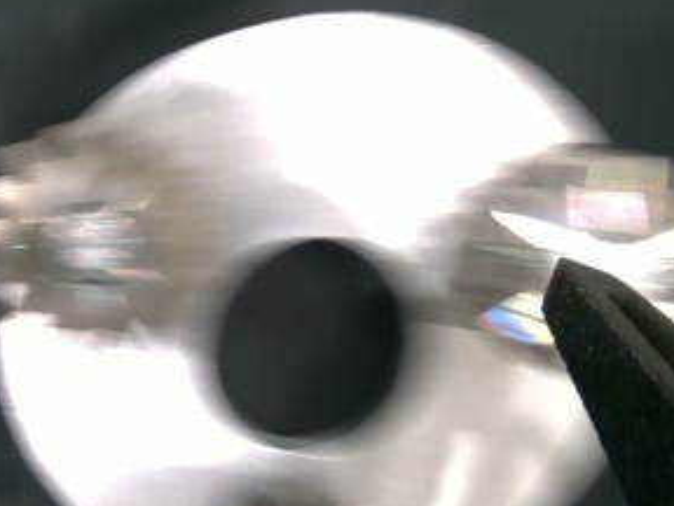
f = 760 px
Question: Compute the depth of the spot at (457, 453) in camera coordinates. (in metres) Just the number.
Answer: 0.183

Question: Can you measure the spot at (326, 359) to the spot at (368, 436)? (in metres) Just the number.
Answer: 0.021

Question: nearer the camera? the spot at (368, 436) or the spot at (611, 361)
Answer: spot at (611, 361)

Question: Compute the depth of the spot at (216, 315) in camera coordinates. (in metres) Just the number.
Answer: 0.172

